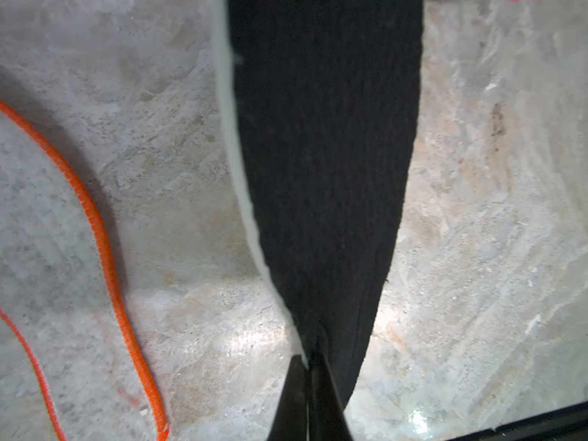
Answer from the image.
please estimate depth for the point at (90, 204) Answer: The point at (90, 204) sits about 0.160 meters away.
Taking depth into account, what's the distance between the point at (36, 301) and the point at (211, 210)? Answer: It's about 0.117 meters.
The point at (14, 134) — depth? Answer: Depth: 0.153 meters.
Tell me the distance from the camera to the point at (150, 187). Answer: Somewhere near 0.170 meters.
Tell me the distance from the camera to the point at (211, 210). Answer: 0.175 meters from the camera.
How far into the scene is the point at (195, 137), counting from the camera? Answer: 0.173 meters, roughly.
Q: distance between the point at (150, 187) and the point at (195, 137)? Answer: About 0.043 meters.
